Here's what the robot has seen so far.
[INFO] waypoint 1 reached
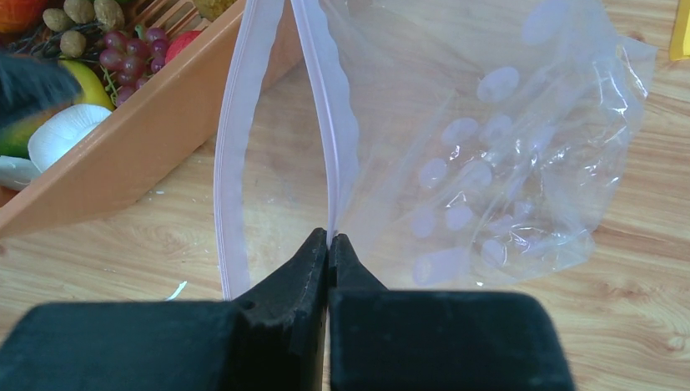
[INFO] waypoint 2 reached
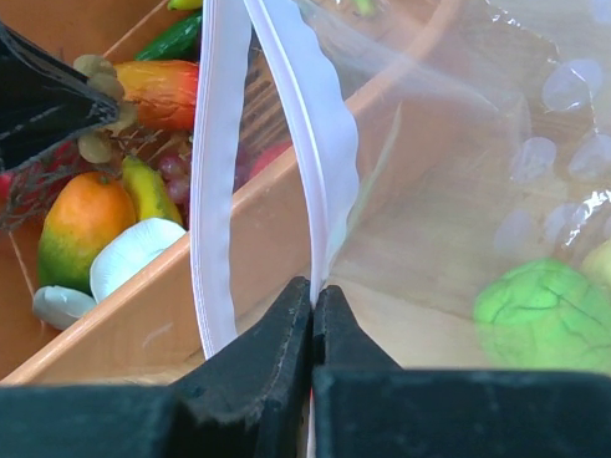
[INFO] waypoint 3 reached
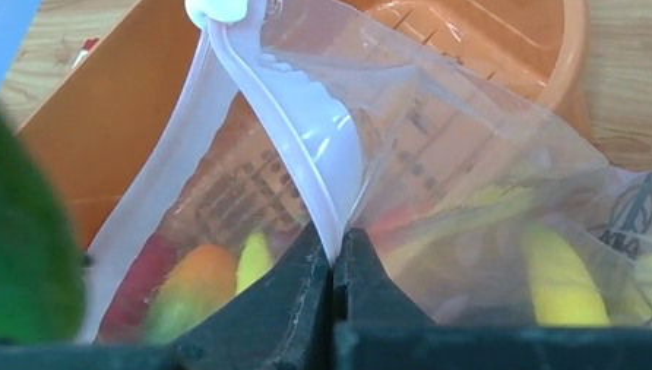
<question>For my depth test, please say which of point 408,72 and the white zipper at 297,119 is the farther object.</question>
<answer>It's point 408,72.</answer>
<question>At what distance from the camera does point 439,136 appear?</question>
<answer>Point 439,136 sits about 193 millimeters away.</answer>
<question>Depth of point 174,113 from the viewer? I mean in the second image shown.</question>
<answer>Approximately 405 millimeters.</answer>
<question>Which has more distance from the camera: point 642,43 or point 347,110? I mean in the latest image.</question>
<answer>Point 642,43 is further.</answer>
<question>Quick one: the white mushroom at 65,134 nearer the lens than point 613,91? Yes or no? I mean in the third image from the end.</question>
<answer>Yes.</answer>
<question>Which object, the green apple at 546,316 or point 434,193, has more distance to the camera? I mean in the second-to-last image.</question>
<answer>Point 434,193 is deeper.</answer>
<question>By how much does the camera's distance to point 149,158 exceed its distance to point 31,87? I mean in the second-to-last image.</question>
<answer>I'd say 143 millimeters.</answer>
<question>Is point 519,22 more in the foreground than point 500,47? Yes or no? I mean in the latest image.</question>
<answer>Yes.</answer>
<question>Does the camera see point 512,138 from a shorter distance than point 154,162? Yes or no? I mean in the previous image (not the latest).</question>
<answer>Yes.</answer>
